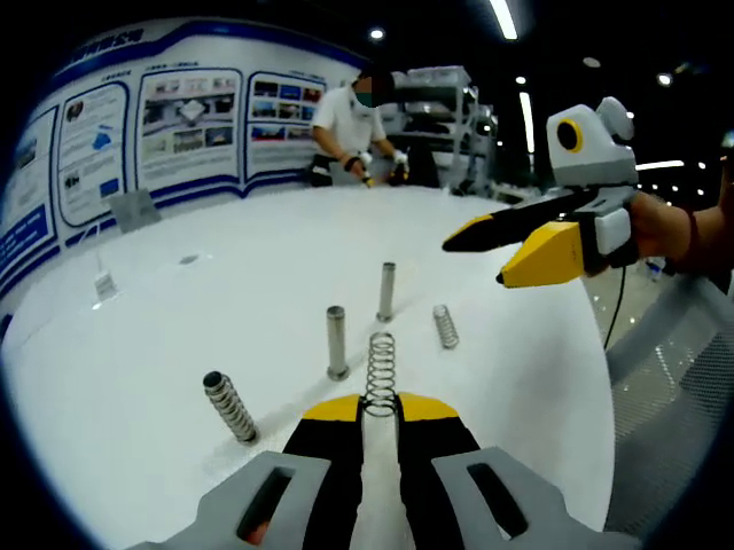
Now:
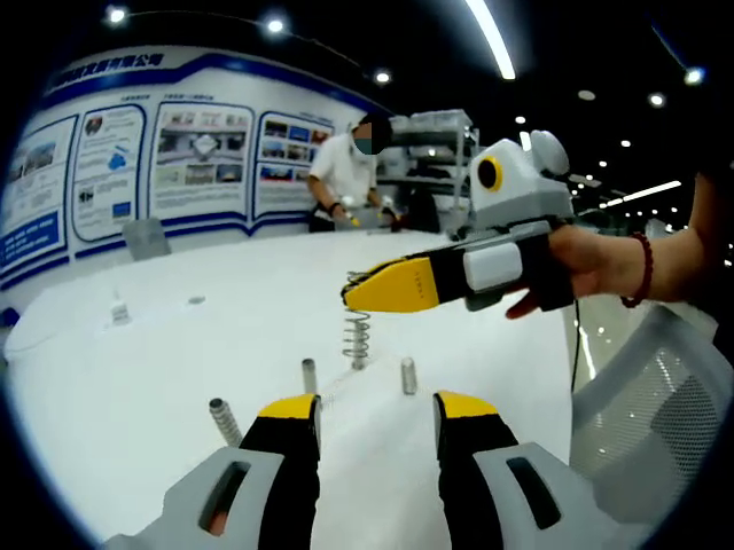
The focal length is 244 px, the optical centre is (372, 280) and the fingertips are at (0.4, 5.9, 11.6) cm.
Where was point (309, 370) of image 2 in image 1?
[335, 321]
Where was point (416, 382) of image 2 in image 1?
[455, 333]
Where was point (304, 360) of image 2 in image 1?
[329, 308]
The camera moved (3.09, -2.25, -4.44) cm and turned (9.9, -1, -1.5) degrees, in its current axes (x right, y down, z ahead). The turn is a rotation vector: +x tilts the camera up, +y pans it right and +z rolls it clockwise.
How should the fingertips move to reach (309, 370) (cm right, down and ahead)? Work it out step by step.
Same point in image 1: (335, 321)
Lens distortion: too large to triangulate
Depth: about 18.5 cm
Right of the camera: about -5.2 cm
Down from the camera: about 7.4 cm
Offset = (right, down, depth) - fingertips = (-5.2, 7.4, 18.5) - (0.4, 5.9, 11.6) = (-5.6, 1.5, 6.9) cm
Between the fingers? no
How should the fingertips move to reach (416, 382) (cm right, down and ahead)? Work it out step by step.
Same point in image 1: (455, 333)
Lens distortion: small
Corrected for the turn = (455, 333) rotated by (-9.9, 1, 1.5) degrees = (463, 382)
Disparity in x = 463 - 416 = 47 px
Pixels from centre = 463 - 372 = 91 px
Depth = (focal length * move right - pixels from centre * move ahead) / disparity = (244 * 3.09 - 91 * (-4.44)) / 47 = (753.96 - (-404.04)) / 47 = 1158 / 47 = 24.6 cm
Right of the camera: about 4.8 cm
Down from the camera: about 11.1 cm
Offset = (right, down, depth) - fingertips = (4.8, 11.1, 24.6) - (0.4, 5.9, 11.6) = (4.4, 5.2, 13.0) cm
Between the fingers? no
